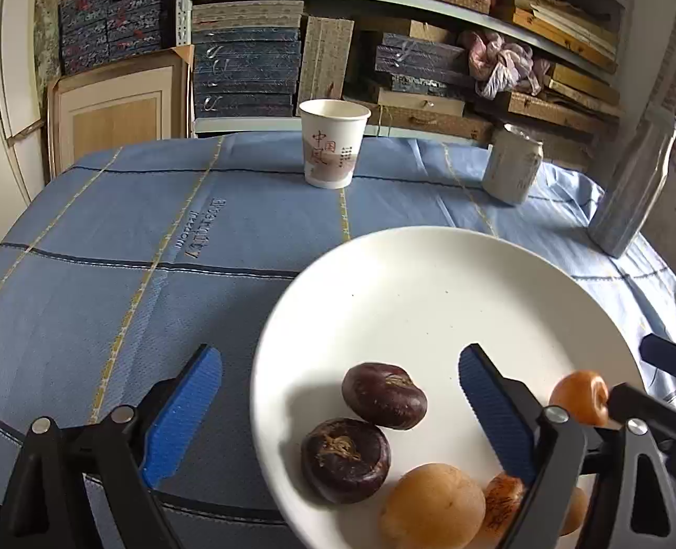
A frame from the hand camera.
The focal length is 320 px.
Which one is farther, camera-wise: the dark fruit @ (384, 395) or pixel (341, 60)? pixel (341, 60)
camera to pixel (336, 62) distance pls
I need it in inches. 38.6 inches
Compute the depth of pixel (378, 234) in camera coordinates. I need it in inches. 8.8 inches
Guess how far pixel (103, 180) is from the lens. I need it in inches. 12.1 inches
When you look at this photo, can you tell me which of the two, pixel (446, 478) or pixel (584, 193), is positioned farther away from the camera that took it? pixel (584, 193)
